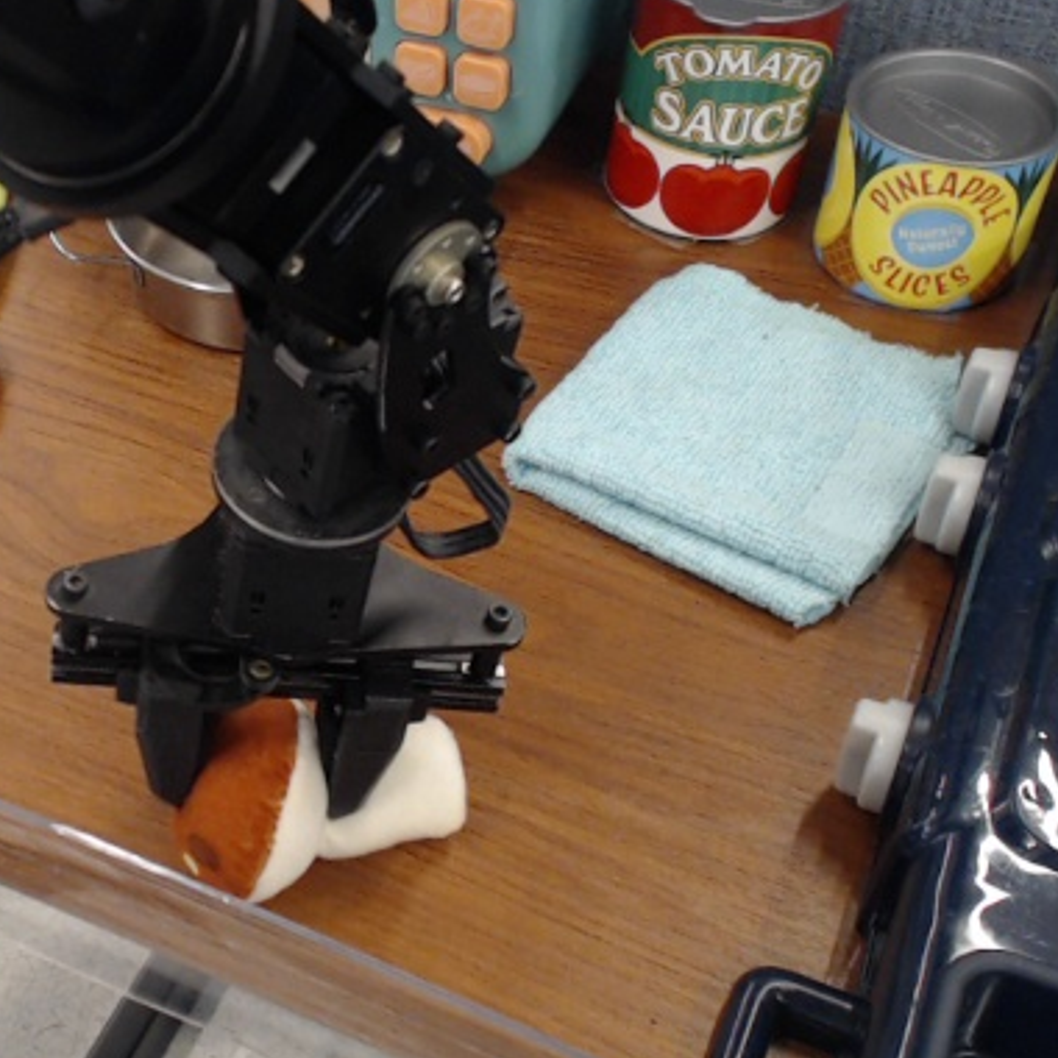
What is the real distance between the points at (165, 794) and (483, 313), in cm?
16.0
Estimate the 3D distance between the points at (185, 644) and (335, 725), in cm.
5.2
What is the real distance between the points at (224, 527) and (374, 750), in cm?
6.0
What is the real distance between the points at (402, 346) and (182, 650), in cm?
11.4
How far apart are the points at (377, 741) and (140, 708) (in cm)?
5.3
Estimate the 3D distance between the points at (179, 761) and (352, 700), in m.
0.043
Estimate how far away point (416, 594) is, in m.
0.368
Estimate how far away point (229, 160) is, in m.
0.229
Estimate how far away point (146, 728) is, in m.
0.371
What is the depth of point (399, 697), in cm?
36.8
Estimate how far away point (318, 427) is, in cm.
30.0
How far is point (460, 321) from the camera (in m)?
0.281
